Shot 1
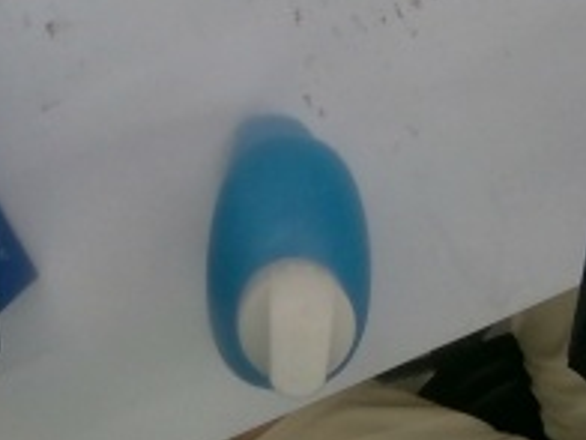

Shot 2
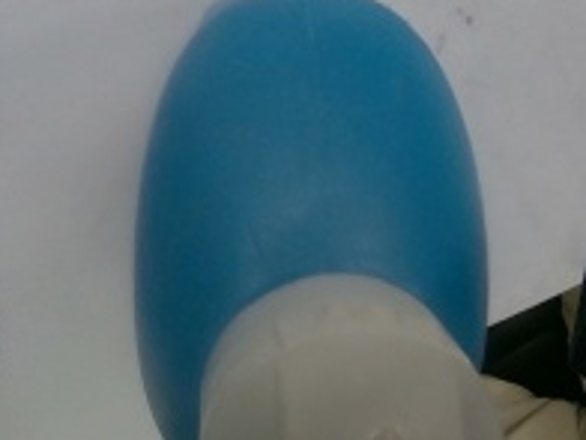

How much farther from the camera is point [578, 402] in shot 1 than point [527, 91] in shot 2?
27 cm.
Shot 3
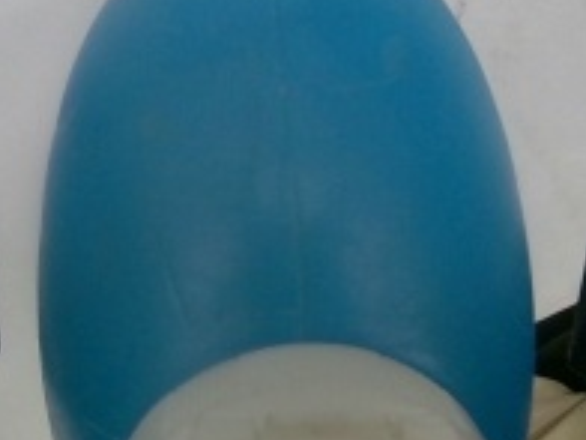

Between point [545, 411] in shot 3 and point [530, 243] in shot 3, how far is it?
23 cm.
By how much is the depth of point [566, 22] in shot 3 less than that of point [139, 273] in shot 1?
14 cm.
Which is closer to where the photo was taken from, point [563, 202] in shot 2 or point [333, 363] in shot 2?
Point [333, 363] in shot 2.
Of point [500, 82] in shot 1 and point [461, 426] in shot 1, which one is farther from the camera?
Point [461, 426] in shot 1.
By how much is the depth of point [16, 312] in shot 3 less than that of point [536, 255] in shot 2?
6 cm.
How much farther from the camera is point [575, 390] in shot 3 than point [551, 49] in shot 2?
23 cm.
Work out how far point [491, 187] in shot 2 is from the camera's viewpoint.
28 cm.
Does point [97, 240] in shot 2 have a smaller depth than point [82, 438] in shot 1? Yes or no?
Yes.
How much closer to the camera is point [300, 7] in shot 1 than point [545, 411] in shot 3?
10 cm.
